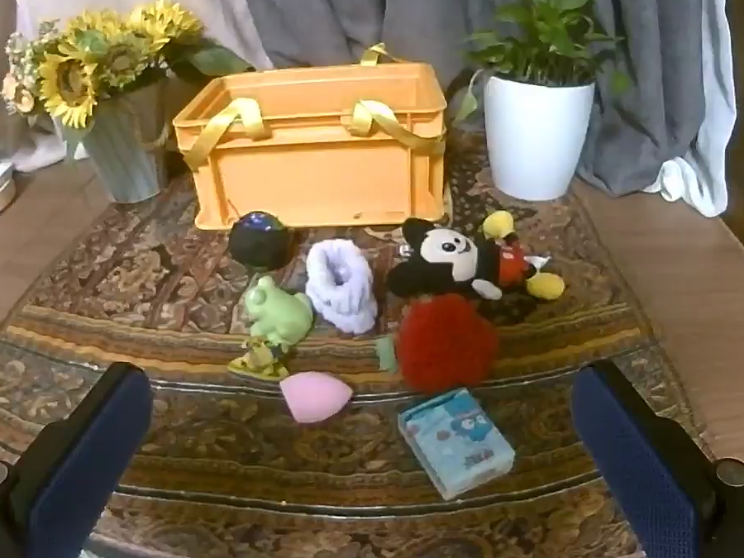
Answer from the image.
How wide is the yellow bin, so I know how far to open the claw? Around 10.9 inches.
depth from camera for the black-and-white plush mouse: Around 17.7 inches.
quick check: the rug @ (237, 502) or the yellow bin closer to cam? The rug.
